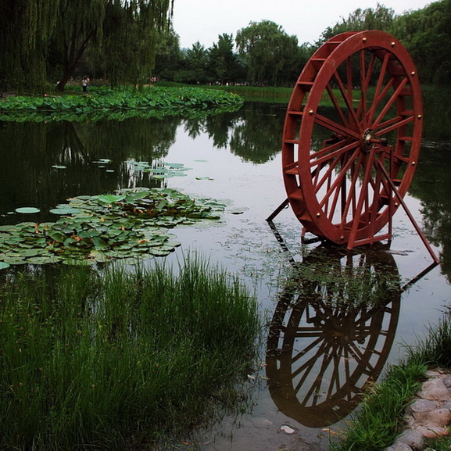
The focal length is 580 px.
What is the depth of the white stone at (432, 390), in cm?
300.0
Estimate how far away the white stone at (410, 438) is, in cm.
261.1
